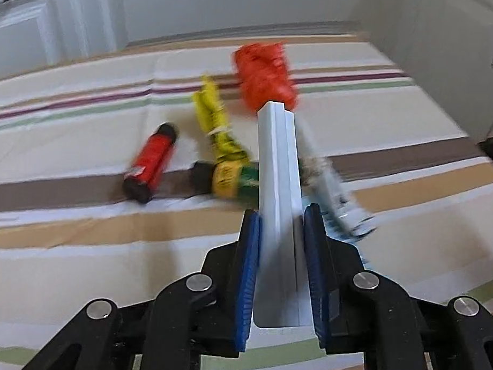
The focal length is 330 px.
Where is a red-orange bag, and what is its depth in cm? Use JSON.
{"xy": [263, 78], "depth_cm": 28.1}
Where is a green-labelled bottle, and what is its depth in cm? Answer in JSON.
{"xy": [231, 180], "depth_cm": 20.7}
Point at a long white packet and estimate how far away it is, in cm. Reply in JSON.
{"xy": [277, 164], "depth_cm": 13.2}
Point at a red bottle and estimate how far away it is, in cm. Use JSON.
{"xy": [151, 164], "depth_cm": 21.3}
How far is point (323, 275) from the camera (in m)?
0.08
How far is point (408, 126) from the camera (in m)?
0.29
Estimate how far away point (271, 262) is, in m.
0.11
